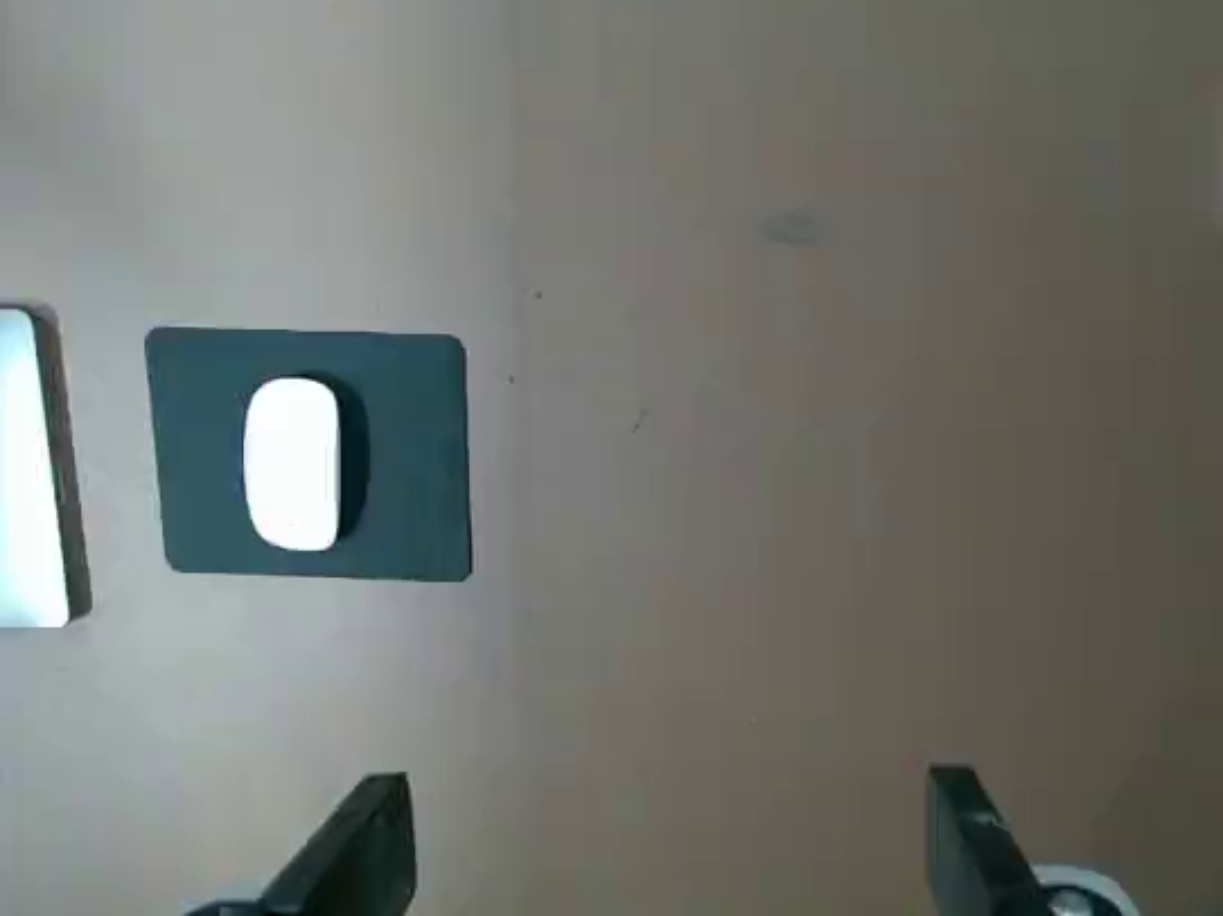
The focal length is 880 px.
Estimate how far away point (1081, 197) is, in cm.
53.3
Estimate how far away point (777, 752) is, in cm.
60.4
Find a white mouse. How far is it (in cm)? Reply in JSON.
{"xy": [294, 414], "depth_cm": 55.1}
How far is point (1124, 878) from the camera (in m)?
0.616
